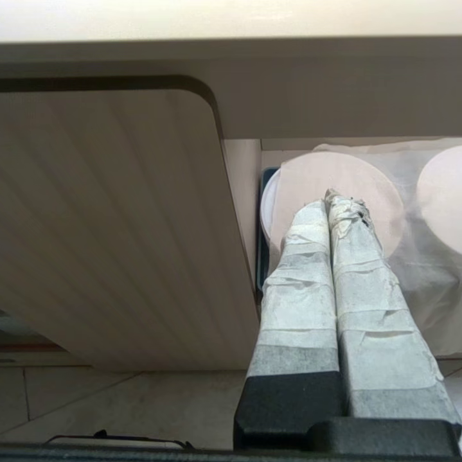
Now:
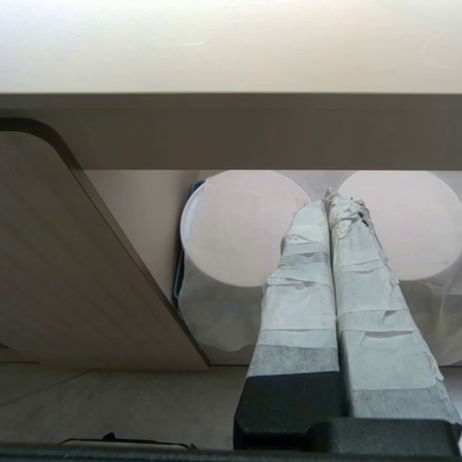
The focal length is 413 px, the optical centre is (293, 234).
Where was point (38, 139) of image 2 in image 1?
[200, 97]
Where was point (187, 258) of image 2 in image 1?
[272, 247]
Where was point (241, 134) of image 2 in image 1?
[432, 89]
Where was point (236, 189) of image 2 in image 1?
[312, 175]
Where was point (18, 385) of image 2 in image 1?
[65, 390]
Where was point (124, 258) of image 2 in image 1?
[233, 244]
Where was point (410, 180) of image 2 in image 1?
out of view
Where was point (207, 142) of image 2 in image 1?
[386, 100]
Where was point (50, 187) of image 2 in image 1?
[187, 159]
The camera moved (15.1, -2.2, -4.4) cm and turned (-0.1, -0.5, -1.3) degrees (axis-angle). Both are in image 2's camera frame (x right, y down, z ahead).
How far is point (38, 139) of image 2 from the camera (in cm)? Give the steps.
In image 1: (200, 97)
Lens distortion: small
Without the rotation = (200, 97) rotated by (0.1, 0.5, 1.3) degrees = (207, 94)
Parallax in x = 207 - 38 = 169 px
Pixels from centre = 207 - 293 = -86 px
Depth = (focal length * move right - pixels from centre * move ahead) / parallax = (413 * 15.1 - (-86) * (-4.4)) / 169 = (6236.3 - 378.4) / 169 = 5857.9 / 169 = 34.7 cm
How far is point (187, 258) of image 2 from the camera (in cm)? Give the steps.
In image 1: (272, 247)
Lens distortion: small
Without the rotation = (272, 247) rotated by (0.1, 0.5, 1.3) degrees = (275, 246)
Parallax in x = 275 - 187 = 88 px
Pixels from centre = 275 - 293 = -18 px
Depth = (focal length * move right - pixels from centre * move ahead) / parallax = (413 * 15.1 - (-18) * (-4.4)) / 88 = (6236.3 - 79.2) / 88 = 6157.1 / 88 = 70.0 cm
